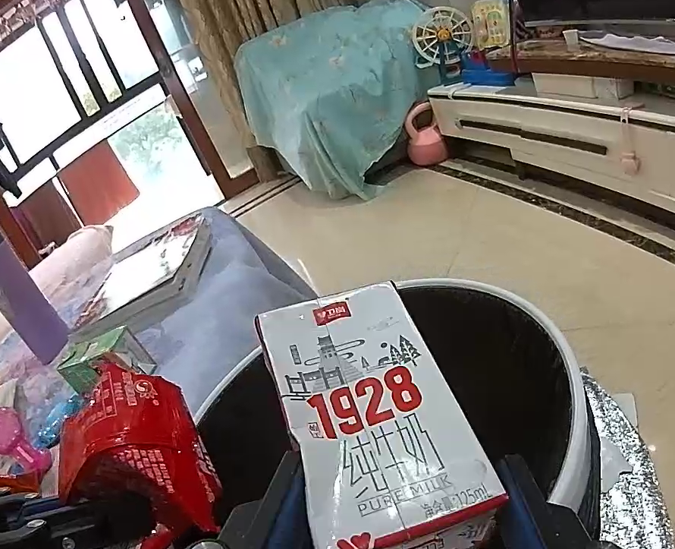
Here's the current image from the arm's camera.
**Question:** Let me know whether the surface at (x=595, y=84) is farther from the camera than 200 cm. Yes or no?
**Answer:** No.

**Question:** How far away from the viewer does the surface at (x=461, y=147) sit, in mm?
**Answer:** 1749 mm.

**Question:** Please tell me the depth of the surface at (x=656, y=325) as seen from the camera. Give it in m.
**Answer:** 0.737 m.

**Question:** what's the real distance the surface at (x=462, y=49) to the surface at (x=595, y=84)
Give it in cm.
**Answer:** 71.9 cm.

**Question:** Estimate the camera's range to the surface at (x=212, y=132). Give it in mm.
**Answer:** 2594 mm.

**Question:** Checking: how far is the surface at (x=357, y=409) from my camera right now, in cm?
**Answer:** 11.5 cm.

